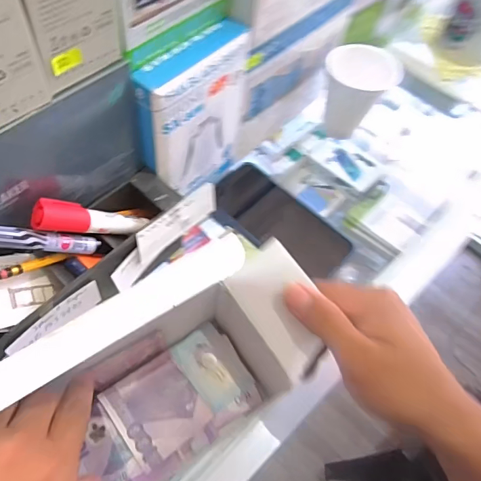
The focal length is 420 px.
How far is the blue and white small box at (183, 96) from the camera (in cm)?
40.2
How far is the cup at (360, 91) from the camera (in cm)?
51.4
